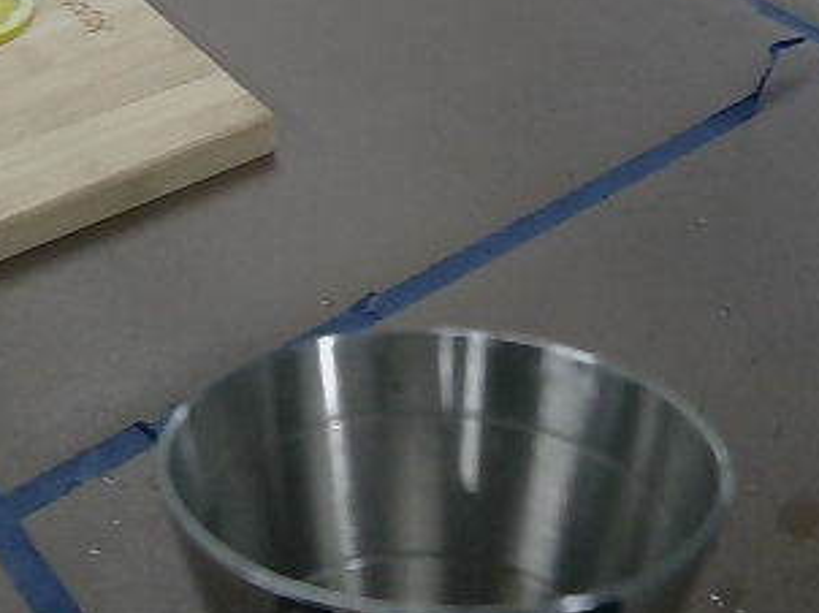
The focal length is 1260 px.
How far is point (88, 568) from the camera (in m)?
0.328
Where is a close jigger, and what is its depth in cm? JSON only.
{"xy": [446, 532], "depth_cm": 13.9}
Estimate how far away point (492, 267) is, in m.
0.423
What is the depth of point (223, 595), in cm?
10.1
